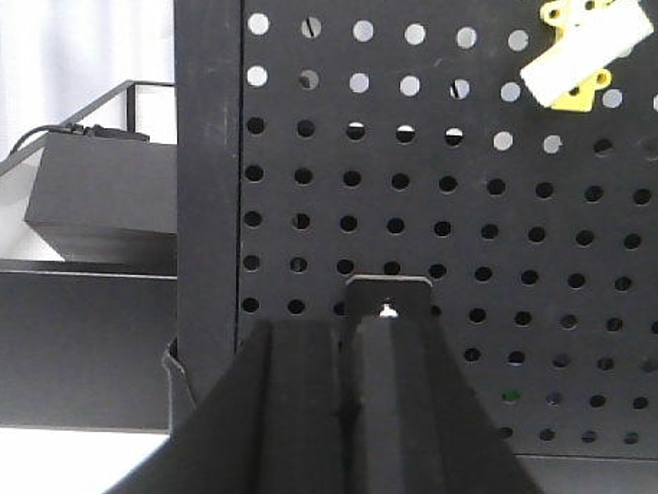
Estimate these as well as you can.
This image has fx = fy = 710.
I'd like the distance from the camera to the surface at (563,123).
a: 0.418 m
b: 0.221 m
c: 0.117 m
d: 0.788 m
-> b
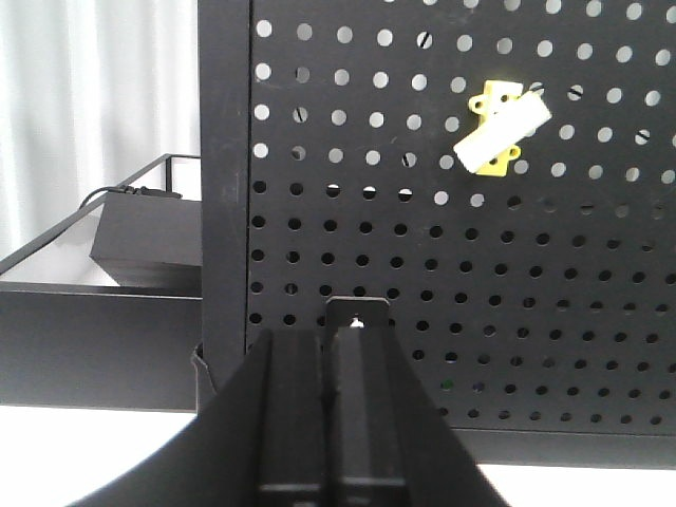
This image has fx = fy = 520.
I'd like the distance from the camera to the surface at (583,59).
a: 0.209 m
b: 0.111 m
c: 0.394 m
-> a
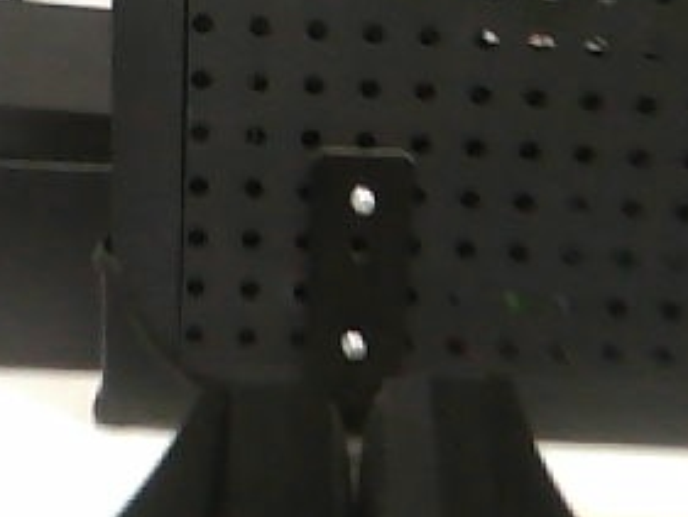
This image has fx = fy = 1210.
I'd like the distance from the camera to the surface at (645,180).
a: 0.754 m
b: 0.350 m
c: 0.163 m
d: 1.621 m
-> b
